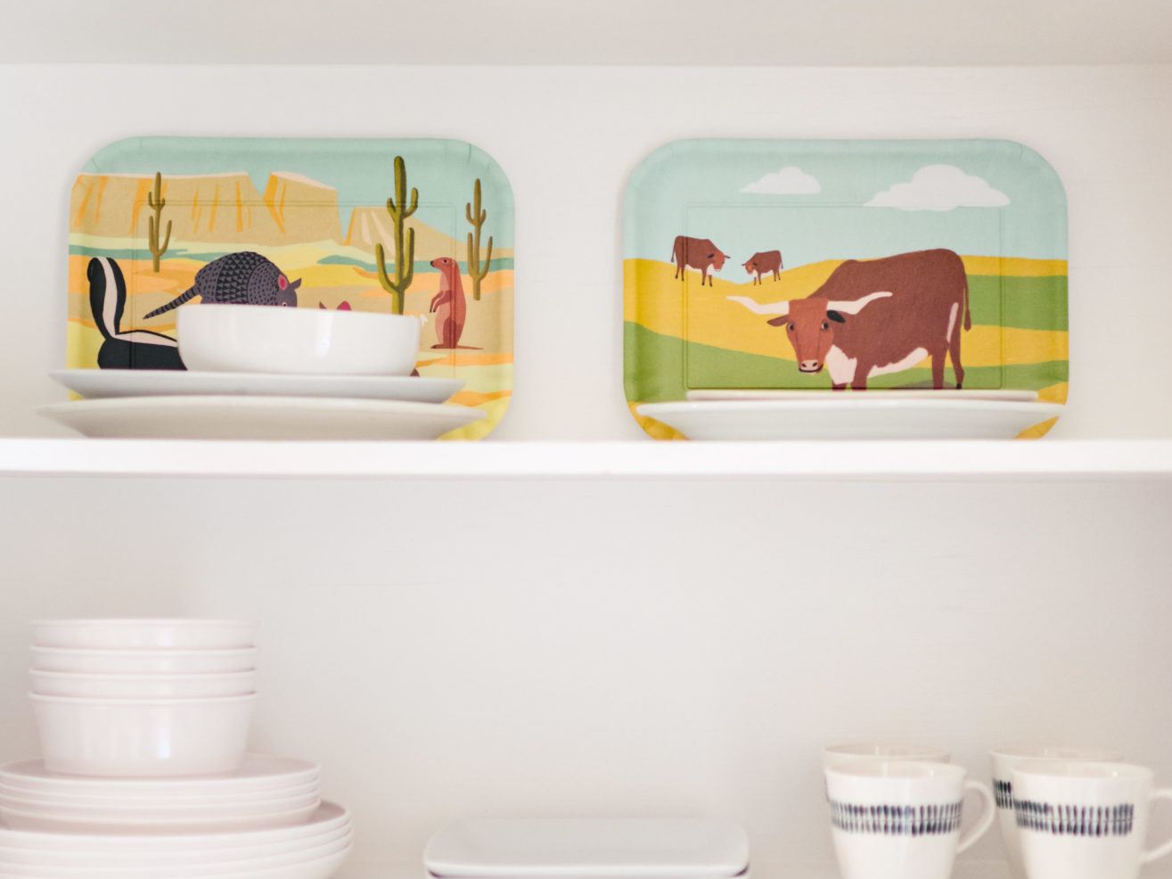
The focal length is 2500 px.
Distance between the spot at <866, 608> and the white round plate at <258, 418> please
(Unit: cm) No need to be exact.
47 centimeters
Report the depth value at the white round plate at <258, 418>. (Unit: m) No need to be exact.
1.56 meters
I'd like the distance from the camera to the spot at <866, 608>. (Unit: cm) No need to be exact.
177 centimeters
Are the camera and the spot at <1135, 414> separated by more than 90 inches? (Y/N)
N
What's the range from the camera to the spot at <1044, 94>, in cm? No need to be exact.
176 centimeters
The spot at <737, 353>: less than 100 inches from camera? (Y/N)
Y
